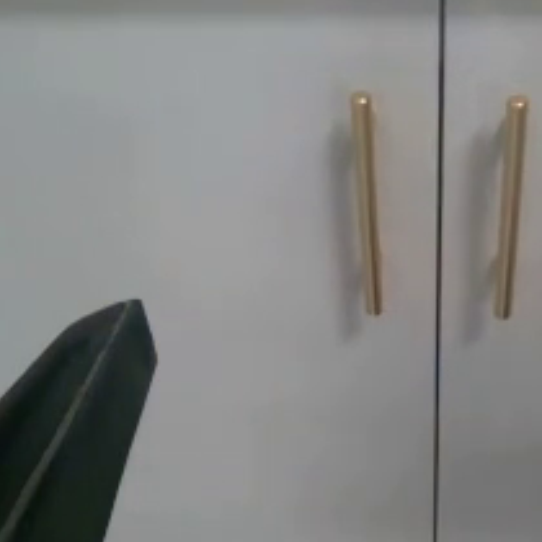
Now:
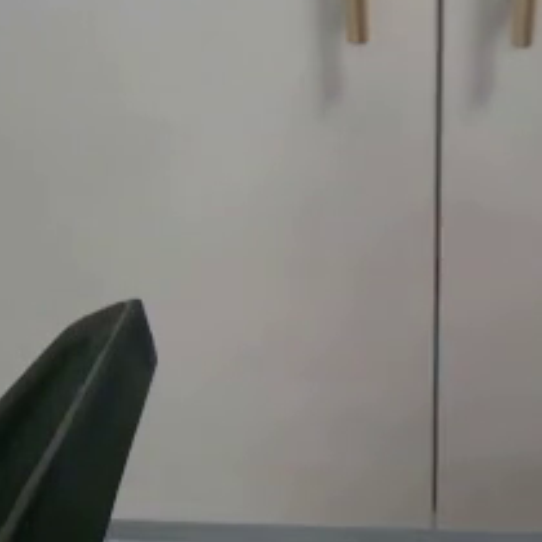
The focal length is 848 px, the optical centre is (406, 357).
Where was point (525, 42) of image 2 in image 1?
[505, 314]
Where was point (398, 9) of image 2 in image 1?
[407, 278]
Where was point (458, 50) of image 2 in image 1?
[454, 305]
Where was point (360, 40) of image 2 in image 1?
[375, 300]
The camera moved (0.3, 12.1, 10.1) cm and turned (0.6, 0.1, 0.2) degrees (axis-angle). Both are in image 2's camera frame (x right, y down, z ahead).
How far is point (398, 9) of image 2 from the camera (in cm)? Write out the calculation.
Match in image 1: (407, 278)
Lens distortion: small
Without the rotation = (407, 278) rotated by (-0.6, -0.1, -0.2) degrees = (405, 287)
Shift in y = 287 - 9 = 278 px
Pixels from centre = 287 - 357 = -70 px
Depth = (focal length × move down - pixels from centre × move ahead) / shift = (848 × 12.1 - (-70) × 10.1) / 278 = (10260.8 - (-707)) / 278 = 10967.8 / 278 = 39.5 cm
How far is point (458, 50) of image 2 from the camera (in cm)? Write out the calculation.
Match in image 1: (454, 305)
Lens distortion: small
Without the rotation = (454, 305) rotated by (-0.6, -0.1, -0.2) degrees = (452, 314)
Shift in y = 314 - 50 = 264 px
Pixels from centre = 314 - 357 = -43 px
Depth = (focal length × move down - pixels from centre × move ahead) / shift = (848 × 12.1 - (-43) × 10.1) / 264 = (10260.8 - (-434.3)) / 264 = 10695.1 / 264 = 40.5 cm
